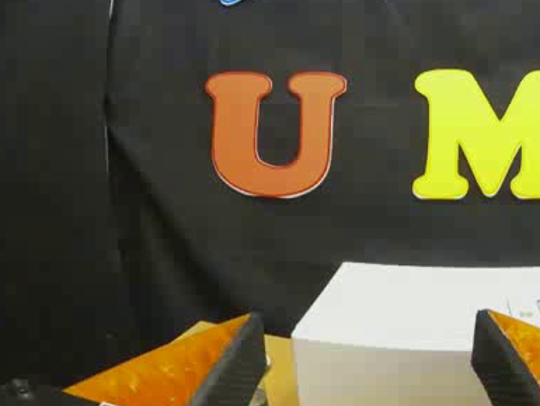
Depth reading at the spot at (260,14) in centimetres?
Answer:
89.2
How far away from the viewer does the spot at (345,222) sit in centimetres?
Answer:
89.8
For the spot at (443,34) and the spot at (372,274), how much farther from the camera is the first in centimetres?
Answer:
11.6
